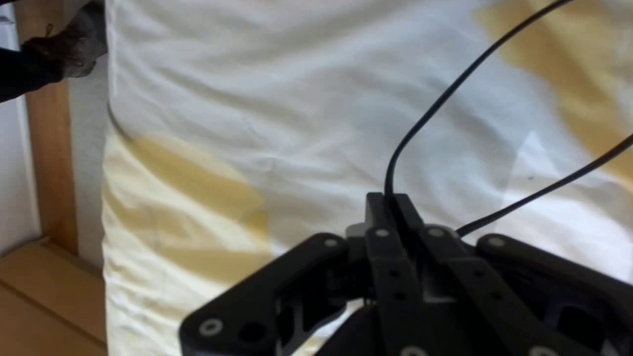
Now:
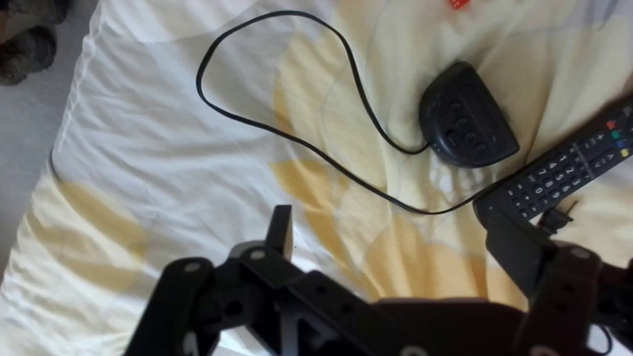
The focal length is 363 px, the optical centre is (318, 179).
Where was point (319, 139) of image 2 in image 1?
out of view
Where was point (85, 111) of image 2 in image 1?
[131, 15]
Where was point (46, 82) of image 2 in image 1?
hidden
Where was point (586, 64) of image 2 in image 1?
out of view
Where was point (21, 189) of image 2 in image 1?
hidden
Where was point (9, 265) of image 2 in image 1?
[105, 263]
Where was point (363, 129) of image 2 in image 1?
out of view
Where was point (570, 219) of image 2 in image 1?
out of view
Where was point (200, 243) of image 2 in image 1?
[348, 198]
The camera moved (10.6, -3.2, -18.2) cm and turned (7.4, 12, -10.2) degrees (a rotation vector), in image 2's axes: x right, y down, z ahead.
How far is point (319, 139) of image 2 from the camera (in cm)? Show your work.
Same point in image 1: out of view, so can't triangulate
Estimated depth ~ 39.1 cm
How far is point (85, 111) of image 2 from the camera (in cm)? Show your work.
Same point in image 1: (131, 15)
Lens distortion: small
Without the rotation = (131, 15) rotated by (-7.4, -12, 10.2) degrees = (70, 12)
Disparity in y = 12 - 111 = -99 px
Pixels from centre = 12 - 179 = -167 px
Depth = (focal length * move down - pixels from centre * move ahead) / disparity = (363 * (-3.2) - (-167) * (-18.2)) / (-99) = (-1161.6 - 3039.4) / (-99) = -4201 / (-99) = 42.4 cm
